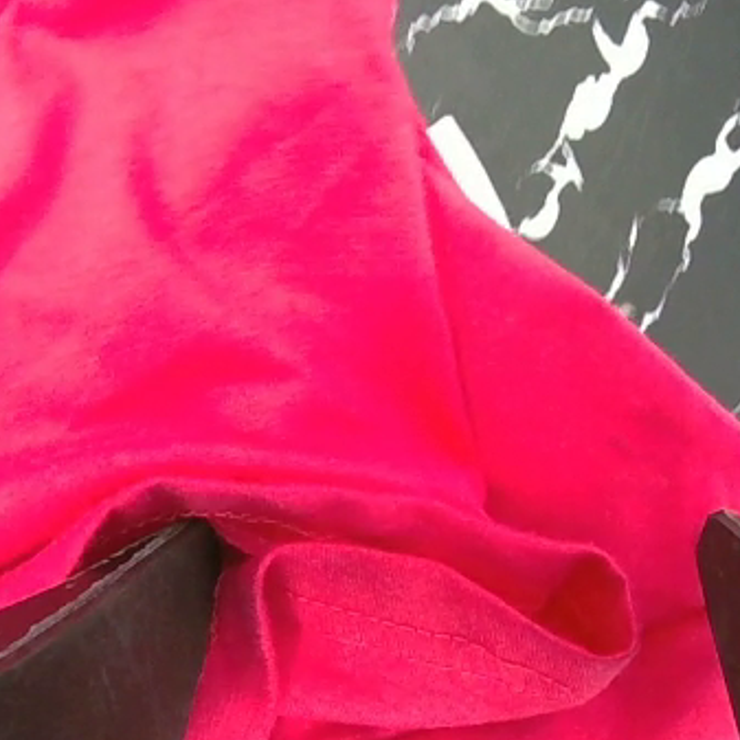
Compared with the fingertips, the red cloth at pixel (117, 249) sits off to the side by 0.051 m left.
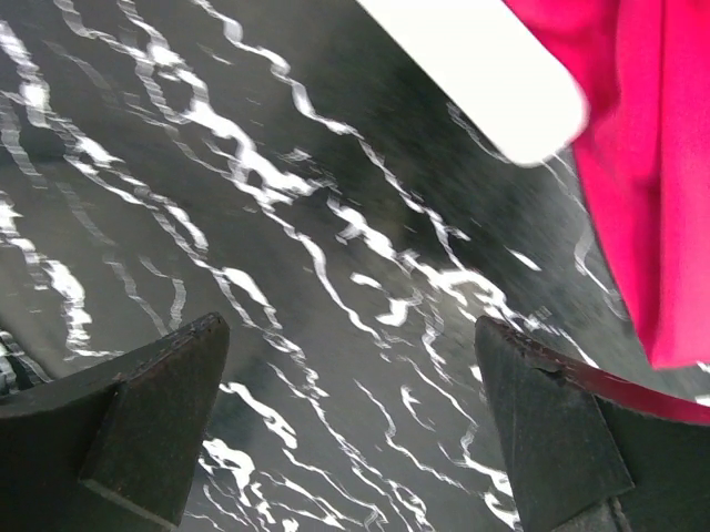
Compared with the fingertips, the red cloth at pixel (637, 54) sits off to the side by 0.090 m right.
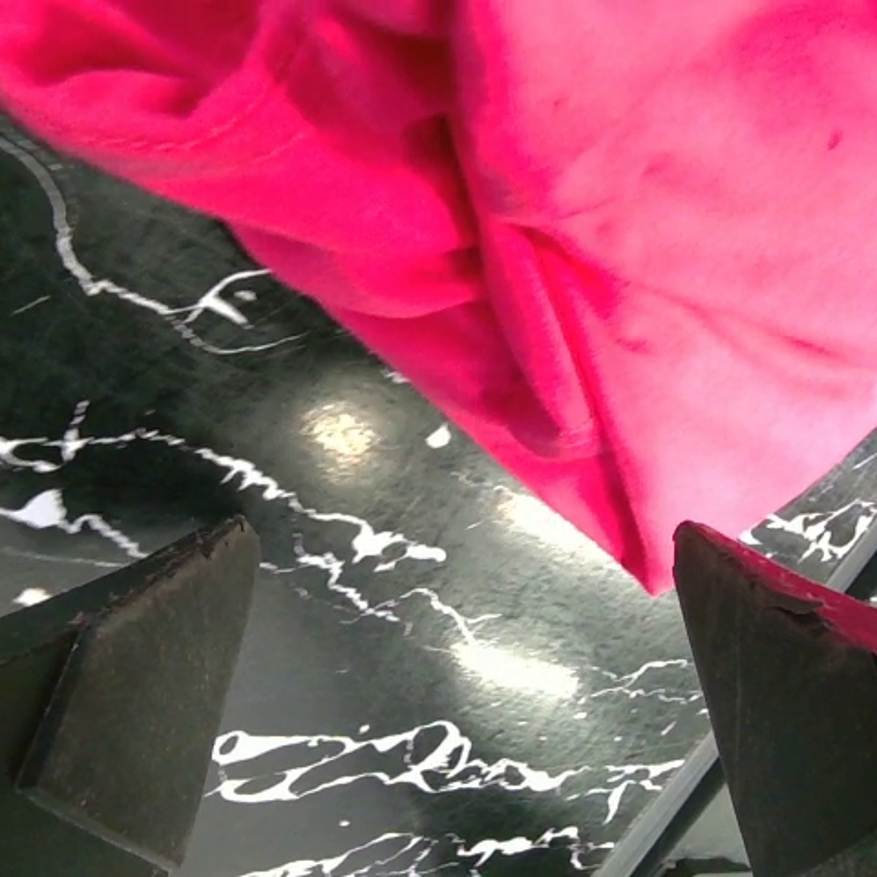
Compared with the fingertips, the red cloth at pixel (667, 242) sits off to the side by 0.032 m right.
